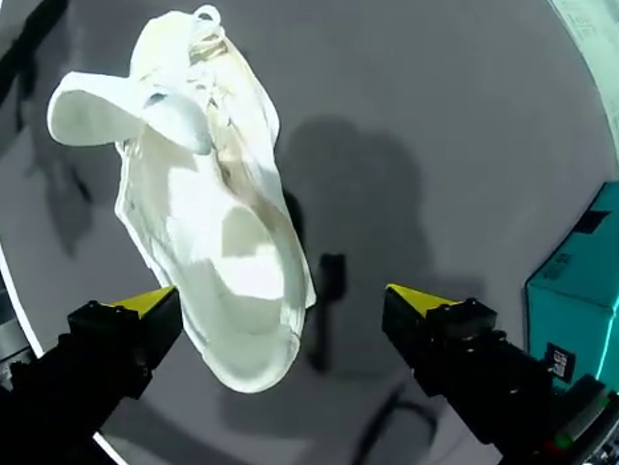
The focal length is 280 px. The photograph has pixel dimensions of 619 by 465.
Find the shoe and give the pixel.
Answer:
(202, 190)

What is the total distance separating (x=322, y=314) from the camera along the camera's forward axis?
24.8cm

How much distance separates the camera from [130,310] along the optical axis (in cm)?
7.1

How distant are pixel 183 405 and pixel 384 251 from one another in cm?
26.9

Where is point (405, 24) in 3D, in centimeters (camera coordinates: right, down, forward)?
(11.0, -21.3, 22.6)

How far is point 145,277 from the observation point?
0.232 m

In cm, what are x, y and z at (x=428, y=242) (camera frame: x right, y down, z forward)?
(11.1, 1.2, 24.9)

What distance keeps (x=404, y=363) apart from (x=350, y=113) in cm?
25.2

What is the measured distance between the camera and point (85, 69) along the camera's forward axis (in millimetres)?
201

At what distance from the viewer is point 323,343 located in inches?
9.87

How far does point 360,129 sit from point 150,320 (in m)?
0.219

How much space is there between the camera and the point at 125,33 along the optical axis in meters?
0.201

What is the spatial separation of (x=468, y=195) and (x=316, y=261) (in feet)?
0.533

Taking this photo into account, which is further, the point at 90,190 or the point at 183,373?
the point at 183,373

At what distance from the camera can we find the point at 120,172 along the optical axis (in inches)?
8.62

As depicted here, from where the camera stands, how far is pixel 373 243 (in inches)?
9.63

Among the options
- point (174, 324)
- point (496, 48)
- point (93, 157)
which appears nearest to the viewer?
point (174, 324)

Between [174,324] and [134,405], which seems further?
[134,405]
